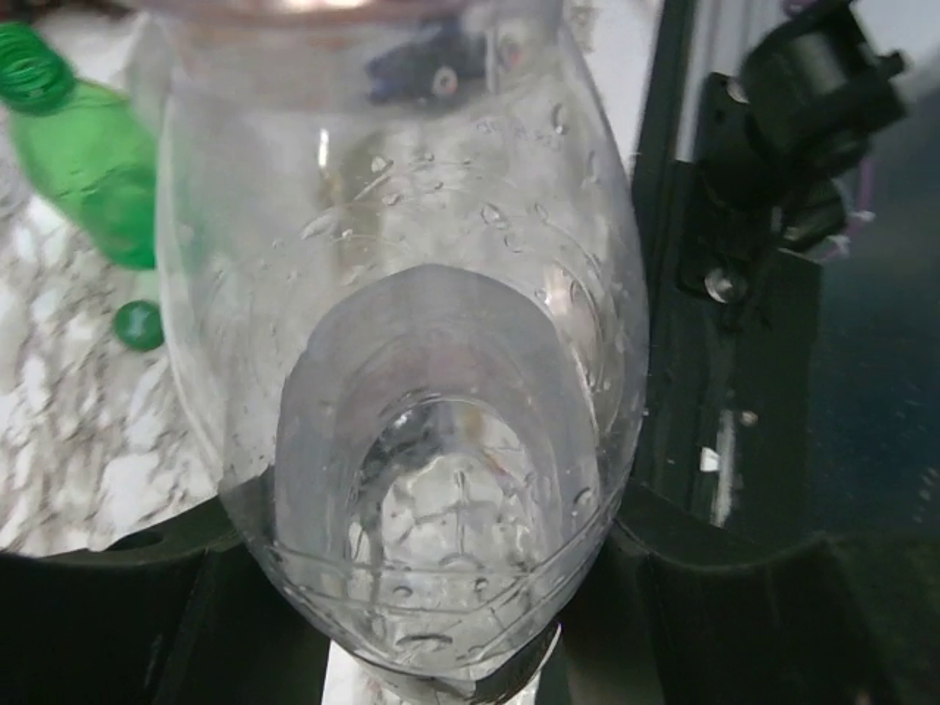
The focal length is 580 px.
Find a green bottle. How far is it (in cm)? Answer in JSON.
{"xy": [85, 153], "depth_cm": 25.3}
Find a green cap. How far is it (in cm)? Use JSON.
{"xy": [37, 80], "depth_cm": 22.4}
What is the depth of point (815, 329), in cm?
42.7
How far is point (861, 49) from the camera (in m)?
0.305
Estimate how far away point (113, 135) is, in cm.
25.9
